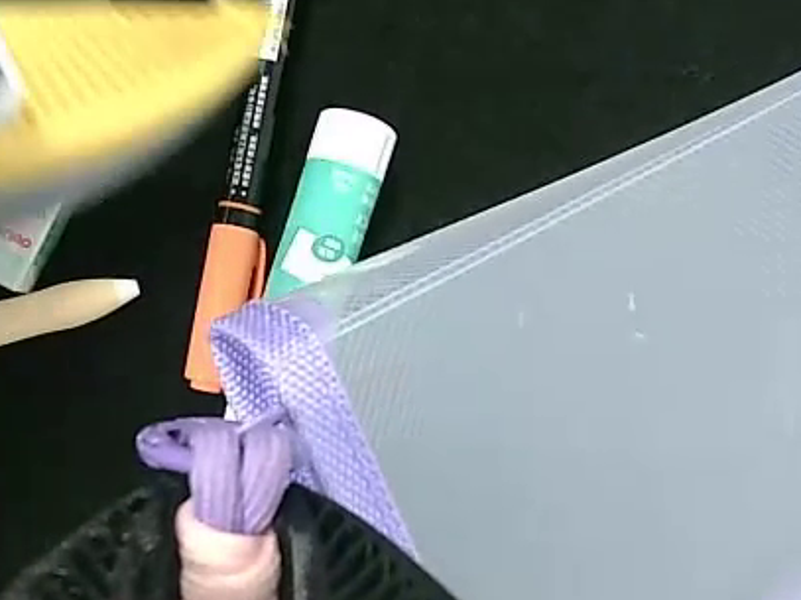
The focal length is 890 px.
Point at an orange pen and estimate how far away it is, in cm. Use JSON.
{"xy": [235, 270], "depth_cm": 21.7}
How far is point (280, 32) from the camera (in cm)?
22.0
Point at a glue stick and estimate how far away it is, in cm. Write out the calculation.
Location: (353, 142)
Endpoints: (310, 282), (362, 114)
Size in the image = sqrt((362 - 310)**2 + (282 - 114)**2) = 176 px
Real size ~ 4.2 cm
Depth = focal length * real size / size in the image = 890 * 4.2 / 176 = 21.2 cm
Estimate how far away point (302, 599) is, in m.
0.092
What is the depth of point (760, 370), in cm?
18.4
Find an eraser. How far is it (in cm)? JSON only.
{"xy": [6, 254], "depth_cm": 21.2}
